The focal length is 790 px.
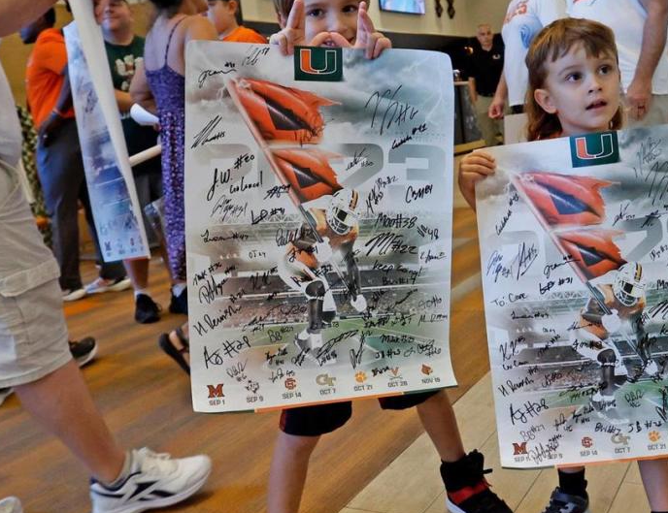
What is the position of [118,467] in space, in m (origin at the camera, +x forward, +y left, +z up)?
(1.72, 0.47, -0.46)

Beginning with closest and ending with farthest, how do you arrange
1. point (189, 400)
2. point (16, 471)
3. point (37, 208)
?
point (16, 471) < point (189, 400) < point (37, 208)

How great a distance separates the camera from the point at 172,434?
2213mm

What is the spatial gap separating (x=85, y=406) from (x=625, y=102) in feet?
5.22

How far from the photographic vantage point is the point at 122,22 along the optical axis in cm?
306

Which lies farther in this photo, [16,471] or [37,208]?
[37,208]

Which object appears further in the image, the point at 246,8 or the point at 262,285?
the point at 246,8

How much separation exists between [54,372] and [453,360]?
4.21 ft

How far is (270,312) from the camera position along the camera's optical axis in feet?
3.95

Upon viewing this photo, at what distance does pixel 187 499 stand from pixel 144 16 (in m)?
4.72

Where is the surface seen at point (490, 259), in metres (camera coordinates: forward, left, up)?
(1.22, -0.25, 0.00)

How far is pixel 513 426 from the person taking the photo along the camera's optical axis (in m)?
1.22

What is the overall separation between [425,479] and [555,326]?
25.5 inches

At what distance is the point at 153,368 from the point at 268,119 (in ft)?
6.15

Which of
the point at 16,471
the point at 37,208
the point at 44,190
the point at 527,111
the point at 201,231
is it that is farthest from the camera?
the point at 37,208

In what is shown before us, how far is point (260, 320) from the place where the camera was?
3.95ft

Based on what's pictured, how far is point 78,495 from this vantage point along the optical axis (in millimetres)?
1912

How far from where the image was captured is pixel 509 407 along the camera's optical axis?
48.1 inches

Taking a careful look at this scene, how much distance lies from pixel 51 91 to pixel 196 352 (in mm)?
2900

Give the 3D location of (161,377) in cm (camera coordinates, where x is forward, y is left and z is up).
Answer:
(274, 60, -42)

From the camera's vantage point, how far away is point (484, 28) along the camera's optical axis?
9.46 meters

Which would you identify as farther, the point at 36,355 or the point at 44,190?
the point at 44,190

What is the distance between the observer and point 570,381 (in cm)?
122
